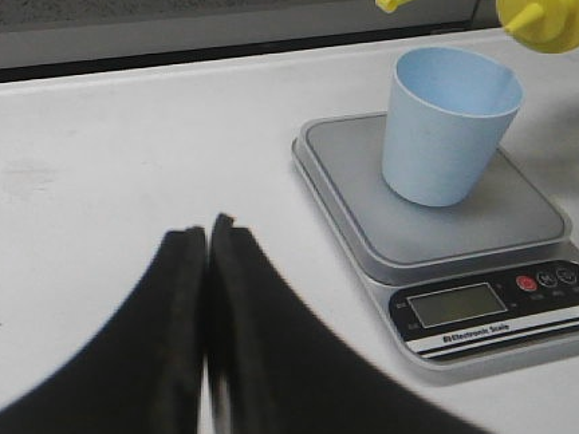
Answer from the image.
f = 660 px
Scanning the photo from top to bottom, do you reach the yellow bottle at pixel 546,12 after the cup? Answer: no
A caption banner slides in from one edge of the photo. From which edge, top or bottom, must it come to cover the cup before the yellow bottle at pixel 546,12? Answer: bottom
Asked to hand over the left-hand one of the two as seen in the picture, which would you give, the cup or the yellow bottle at pixel 546,12? Answer: the cup
If the cup were knocked directly away from the yellow bottle at pixel 546,12, would it slide toward the left or right edge of the picture? Answer: left
